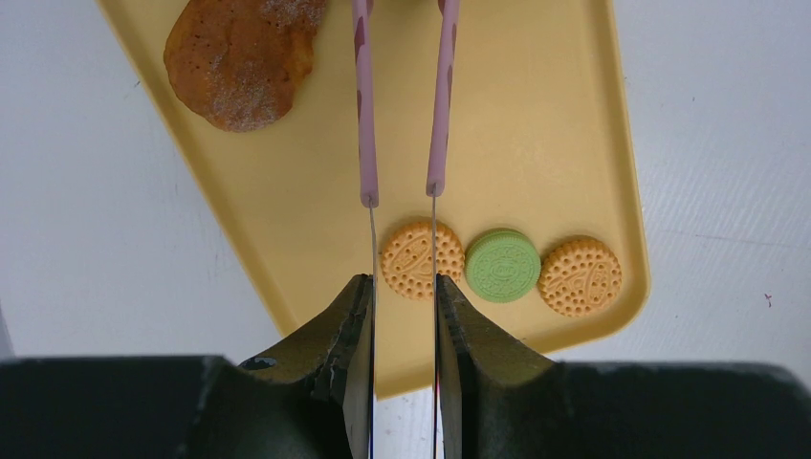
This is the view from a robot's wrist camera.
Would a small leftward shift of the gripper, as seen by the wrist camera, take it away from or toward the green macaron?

away from

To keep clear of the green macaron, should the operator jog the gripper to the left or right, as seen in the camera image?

left

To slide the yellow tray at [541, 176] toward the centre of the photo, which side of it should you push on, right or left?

right

